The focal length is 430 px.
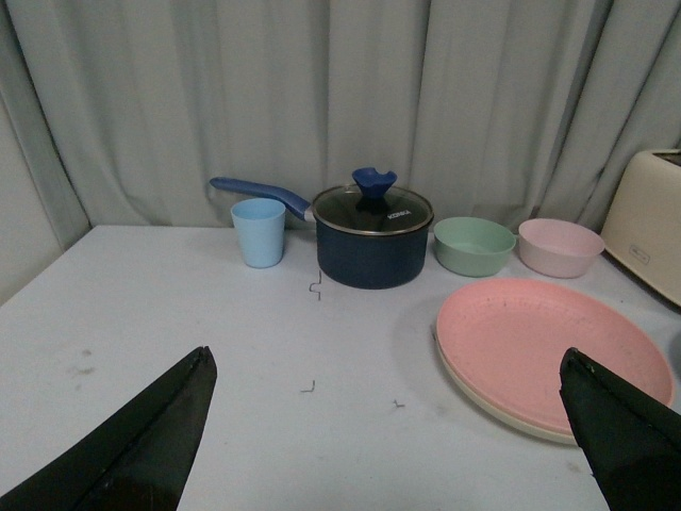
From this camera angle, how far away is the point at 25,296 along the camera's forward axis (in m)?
0.553

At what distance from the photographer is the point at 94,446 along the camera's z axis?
0.223 ft

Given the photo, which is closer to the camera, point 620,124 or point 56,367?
point 56,367

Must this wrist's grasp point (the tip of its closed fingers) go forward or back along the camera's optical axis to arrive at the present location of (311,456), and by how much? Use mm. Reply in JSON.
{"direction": "forward", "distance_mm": 259}

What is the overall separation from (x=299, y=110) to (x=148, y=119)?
0.697 feet

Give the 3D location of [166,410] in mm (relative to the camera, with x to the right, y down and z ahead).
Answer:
(-32, 27, 77)

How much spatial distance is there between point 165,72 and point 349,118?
0.252m

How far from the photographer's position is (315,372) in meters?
0.445

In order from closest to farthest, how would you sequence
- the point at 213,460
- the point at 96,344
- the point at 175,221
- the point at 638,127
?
the point at 213,460 < the point at 96,344 < the point at 638,127 < the point at 175,221

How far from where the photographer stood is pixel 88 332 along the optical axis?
495mm

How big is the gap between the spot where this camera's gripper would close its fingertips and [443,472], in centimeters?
30.2

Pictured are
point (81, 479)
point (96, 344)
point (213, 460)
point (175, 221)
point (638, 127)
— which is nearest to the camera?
point (81, 479)

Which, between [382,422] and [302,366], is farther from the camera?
[302,366]

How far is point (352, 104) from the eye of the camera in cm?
58.5

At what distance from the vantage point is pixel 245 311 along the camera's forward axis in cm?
53.3

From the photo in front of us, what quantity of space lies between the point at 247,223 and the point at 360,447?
326mm

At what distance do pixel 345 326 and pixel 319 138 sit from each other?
0.282m

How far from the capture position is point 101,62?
22.06 inches

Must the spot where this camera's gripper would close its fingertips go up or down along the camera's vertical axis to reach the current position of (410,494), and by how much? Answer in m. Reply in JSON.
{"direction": "down", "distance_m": 0.164}

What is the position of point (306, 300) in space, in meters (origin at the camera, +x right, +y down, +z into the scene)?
(-0.044, 0.051, 0.554)

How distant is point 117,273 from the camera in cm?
60.0

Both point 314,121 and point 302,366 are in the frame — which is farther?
point 314,121

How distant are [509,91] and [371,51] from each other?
19.9 centimetres

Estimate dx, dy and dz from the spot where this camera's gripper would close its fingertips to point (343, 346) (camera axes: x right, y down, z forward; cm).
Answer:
(-0.6, 7.4, 37.6)

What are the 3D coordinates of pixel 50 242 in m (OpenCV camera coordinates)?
(-0.431, -0.029, 0.625)

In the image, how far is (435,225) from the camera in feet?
2.156

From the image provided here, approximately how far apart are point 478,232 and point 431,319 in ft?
0.718
